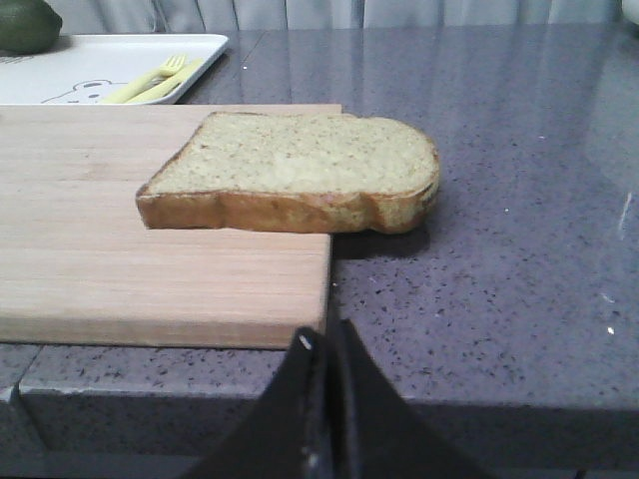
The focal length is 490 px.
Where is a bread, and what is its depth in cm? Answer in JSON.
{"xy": [299, 171], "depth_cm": 24.5}
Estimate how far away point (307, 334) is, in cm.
10.6
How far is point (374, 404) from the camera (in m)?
0.079
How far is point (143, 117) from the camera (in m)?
0.368
